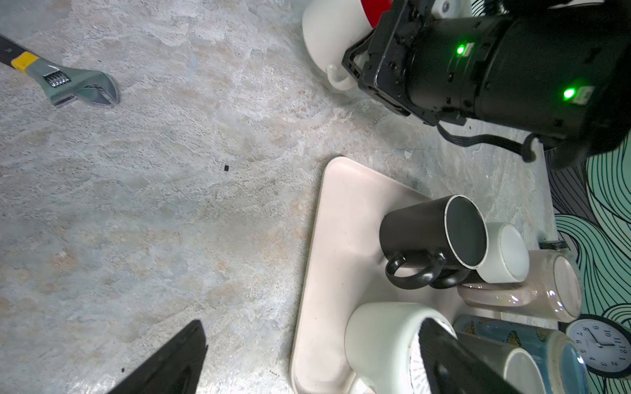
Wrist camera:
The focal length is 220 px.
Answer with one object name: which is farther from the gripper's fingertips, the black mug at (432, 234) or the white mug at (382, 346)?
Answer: black mug
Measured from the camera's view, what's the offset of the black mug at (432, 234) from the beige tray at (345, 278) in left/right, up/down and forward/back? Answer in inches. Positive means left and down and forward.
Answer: (-3.6, -2.2, -1.3)
